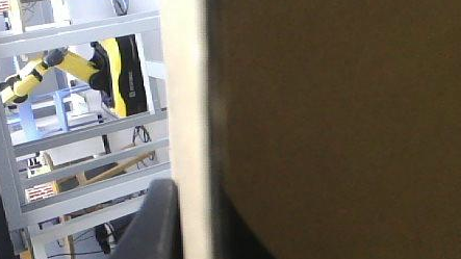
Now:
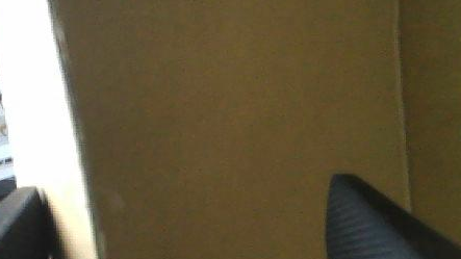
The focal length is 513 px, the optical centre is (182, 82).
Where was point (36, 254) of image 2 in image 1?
on the gripper
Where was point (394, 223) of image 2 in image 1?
on the gripper
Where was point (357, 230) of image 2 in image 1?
on the gripper
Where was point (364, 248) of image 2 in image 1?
on the gripper
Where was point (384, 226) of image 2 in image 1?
on the gripper
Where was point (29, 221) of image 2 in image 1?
on the gripper
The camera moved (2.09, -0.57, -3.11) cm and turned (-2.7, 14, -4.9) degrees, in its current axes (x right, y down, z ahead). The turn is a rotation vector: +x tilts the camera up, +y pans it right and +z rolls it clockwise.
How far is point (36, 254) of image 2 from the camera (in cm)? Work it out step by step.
Match in image 1: it moves with the camera, so can't triangulate
Estimated depth ≈ 10.8 cm
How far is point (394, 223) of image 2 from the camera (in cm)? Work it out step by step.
Match in image 1: it moves with the camera, so can't triangulate
Estimated depth ≈ 9.2 cm
